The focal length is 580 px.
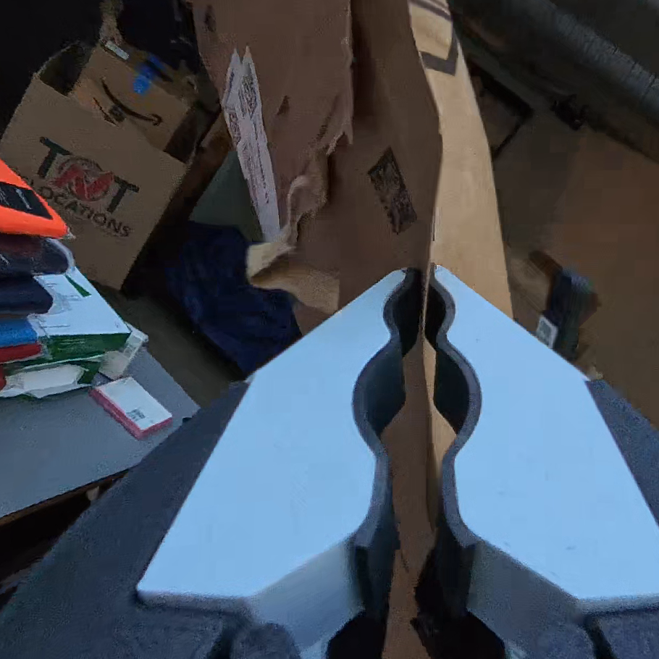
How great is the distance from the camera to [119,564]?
73mm

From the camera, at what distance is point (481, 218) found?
0.489 ft

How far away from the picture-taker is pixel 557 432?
0.265 ft

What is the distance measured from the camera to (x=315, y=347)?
0.348 ft

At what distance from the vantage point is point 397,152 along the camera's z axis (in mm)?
150

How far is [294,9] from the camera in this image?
0.578ft

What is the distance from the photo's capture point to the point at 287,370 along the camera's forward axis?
0.101 meters

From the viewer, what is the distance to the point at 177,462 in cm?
8.6

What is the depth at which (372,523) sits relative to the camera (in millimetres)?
73
